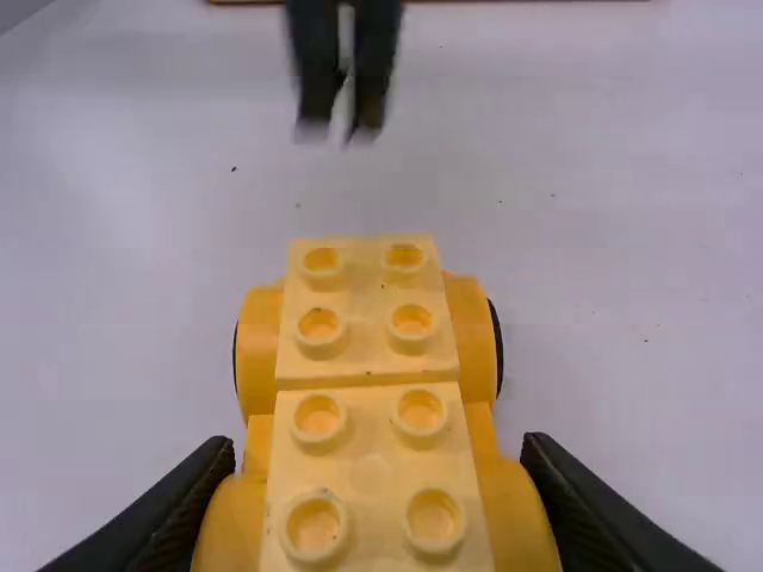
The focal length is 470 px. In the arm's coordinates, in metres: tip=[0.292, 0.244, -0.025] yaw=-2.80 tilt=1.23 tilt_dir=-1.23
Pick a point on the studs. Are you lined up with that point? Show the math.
Studs: pixel (411, 325)
Going straight down, the gripper lands at: (386, 462)
Gap right in the image ≈ 0.005 m
Gap up in the image ≈ 0.014 m
Image right, in the arm's axes = (cos(yaw), sin(yaw)) = (cos(-2.80), sin(-2.80)) = (-0.942, -0.335)
Image up, in the arm's axes = (-sin(yaw), cos(yaw)) = (0.335, -0.942)
Move = gap right × image right + gap up × image up = 0.005 × (-0.942, -0.335) + 0.014 × (0.335, -0.942) = (0.000, -0.015) m
New position = tip + move = (0.292, 0.244) + (0.000, -0.015) = (0.292, 0.229) m
Distance to move = √(0.000² + (-0.015)²) = 0.015 m
Lined up (within 0.02 m)? 0.015 < 0.02, so yes
